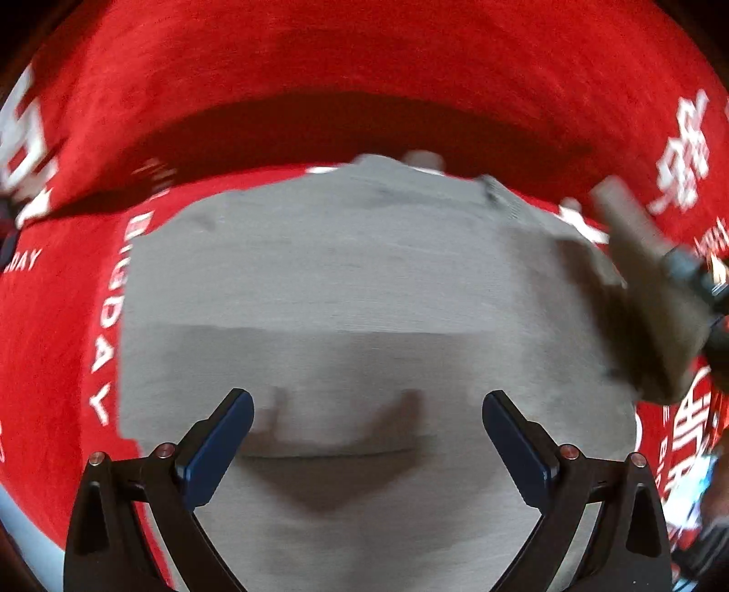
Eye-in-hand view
Which is at less depth: the point at (226, 198) or the point at (556, 186)? Return JSON.

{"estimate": "point at (226, 198)"}

which is deeper the point at (196, 440) or the point at (271, 506)
Return JSON.

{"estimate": "point at (271, 506)"}

Measure the straight-line distance from the point at (556, 186) to the point at (474, 225). Measure in cm. Return JSON.

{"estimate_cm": 13.7}

Estimate the distance between the camera and the point at (474, 225). Measure in cm. Return JSON.

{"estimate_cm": 20.7}

How much distance separates the camera from the point at (230, 139)? Measure in cm. Return JSON.

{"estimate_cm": 18.0}

What's the distance from my viewpoint to the point at (425, 399)? Measure in cm. Return JSON.

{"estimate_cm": 15.5}

